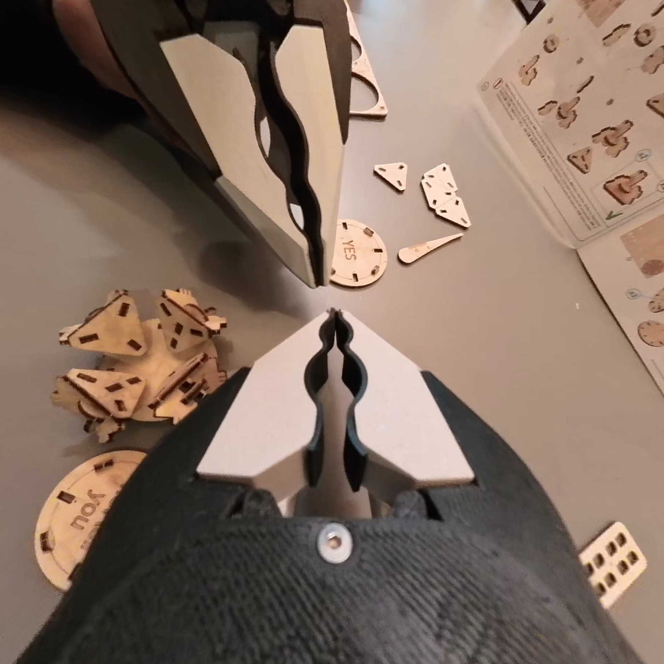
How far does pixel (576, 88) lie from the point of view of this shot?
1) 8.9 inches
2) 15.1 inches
1
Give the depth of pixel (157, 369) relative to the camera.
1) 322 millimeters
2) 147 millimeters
2
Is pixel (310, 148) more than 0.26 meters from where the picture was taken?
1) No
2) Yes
1
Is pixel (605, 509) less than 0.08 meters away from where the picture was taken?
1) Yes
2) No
2
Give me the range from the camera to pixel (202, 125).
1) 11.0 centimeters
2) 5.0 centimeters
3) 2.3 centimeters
1
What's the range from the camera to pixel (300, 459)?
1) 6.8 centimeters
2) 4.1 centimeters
1
